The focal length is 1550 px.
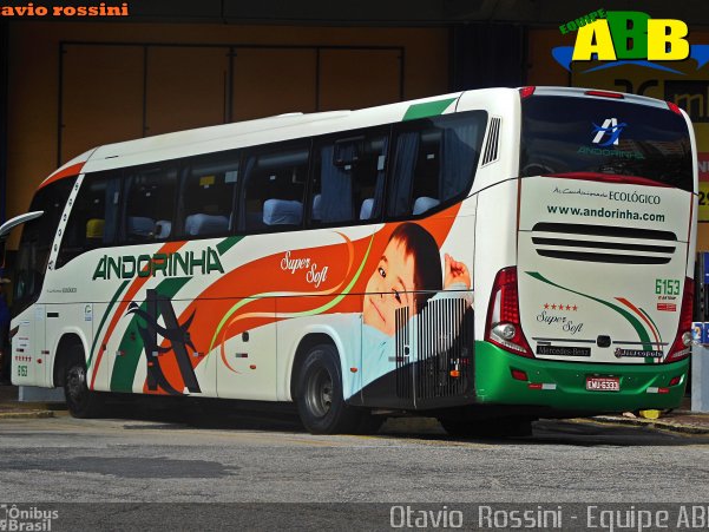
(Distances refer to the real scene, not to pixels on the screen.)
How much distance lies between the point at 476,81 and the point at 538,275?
1610 centimetres

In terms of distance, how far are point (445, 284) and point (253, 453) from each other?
3579 mm

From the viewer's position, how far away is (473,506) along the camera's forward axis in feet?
30.7

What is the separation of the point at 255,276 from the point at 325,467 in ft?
23.4

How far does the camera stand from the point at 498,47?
102 feet

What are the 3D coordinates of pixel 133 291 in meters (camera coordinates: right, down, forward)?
(-3.00, 0.35, 21.12)

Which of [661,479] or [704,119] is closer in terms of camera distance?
[661,479]

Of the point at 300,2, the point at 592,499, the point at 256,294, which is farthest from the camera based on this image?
the point at 300,2

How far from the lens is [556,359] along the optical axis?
15482 mm

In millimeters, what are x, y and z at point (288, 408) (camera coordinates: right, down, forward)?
(-805, 1740, 18904)

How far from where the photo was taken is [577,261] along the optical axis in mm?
15623

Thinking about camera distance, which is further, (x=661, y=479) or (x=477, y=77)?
(x=477, y=77)

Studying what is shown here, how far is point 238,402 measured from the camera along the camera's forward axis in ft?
67.3

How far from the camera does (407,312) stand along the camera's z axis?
16220mm

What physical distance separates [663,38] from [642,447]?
17560 mm

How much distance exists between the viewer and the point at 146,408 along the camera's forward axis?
2430 cm

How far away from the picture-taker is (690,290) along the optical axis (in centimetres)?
1657

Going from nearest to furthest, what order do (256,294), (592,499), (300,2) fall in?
(592,499), (256,294), (300,2)

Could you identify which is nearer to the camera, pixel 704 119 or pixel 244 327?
pixel 244 327

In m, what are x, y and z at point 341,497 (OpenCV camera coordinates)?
(-0.08, 1.46, 9.79)

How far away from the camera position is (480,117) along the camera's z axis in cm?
1557

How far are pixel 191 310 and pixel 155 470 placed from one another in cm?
867

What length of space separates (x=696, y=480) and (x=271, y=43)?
73.6 ft
